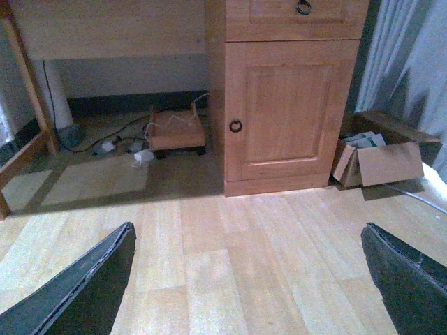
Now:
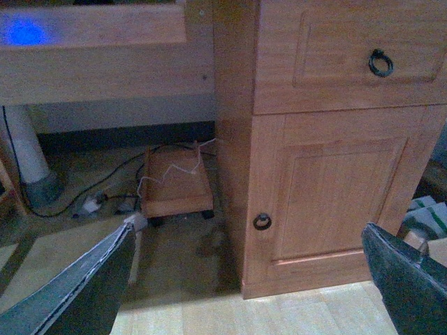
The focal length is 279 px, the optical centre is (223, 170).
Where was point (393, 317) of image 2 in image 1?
on the gripper
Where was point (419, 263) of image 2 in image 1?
on the gripper
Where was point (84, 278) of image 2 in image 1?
on the gripper
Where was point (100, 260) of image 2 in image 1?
on the gripper
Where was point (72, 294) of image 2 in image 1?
on the gripper
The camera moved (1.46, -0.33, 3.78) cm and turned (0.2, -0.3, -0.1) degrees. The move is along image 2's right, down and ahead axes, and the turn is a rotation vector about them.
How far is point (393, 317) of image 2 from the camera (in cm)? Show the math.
Same point in image 1: it moves with the camera, so can't triangulate
Depth by eye ≈ 8.6 cm
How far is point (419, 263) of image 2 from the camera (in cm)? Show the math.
Same point in image 1: it moves with the camera, so can't triangulate
Depth by eye ≈ 7.7 cm
